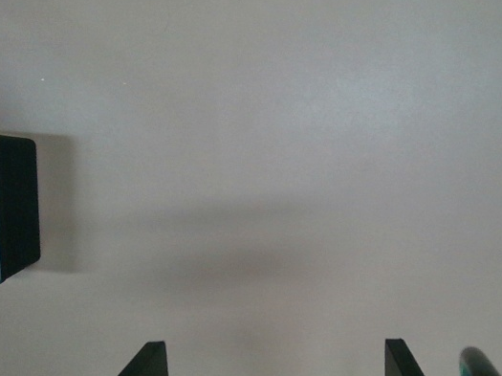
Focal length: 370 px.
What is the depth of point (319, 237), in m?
0.66
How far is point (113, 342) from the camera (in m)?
0.70
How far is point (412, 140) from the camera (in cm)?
62.1
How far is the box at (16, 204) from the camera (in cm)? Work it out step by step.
Real size ≈ 22.1 cm
Opposite edges: (16, 137), (16, 273)
Size in the image = 273 - 137 = 136 px
Distance from the camera = focal length * real size / size in the image = 370 * 22.1 / 136 = 60.1 cm
